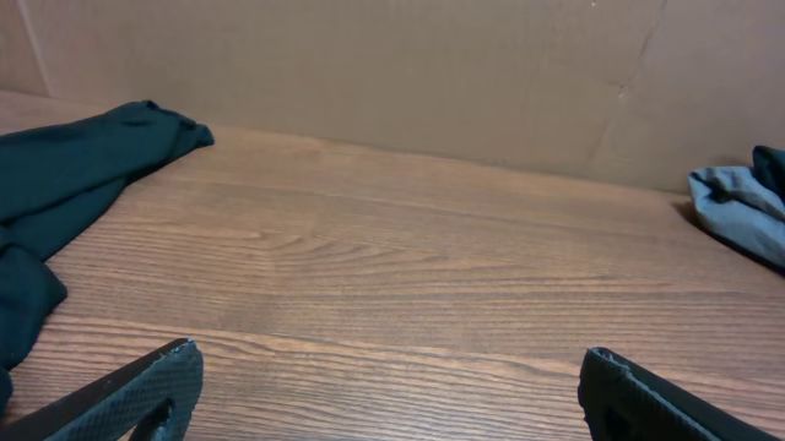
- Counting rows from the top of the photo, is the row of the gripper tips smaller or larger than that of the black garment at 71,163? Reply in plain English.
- The row number is larger for the gripper tips.
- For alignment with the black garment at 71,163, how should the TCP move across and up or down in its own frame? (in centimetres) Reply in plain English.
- The in-plane displacement from the gripper axis to the black garment at 71,163 amounts to 31.1 cm to the left and 4.5 cm down.
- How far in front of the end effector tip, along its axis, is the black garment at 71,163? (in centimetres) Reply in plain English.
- Along where the gripper points, the separation between its tips and the black garment at 71,163 is 29.5 cm.
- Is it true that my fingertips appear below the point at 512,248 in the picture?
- Yes.
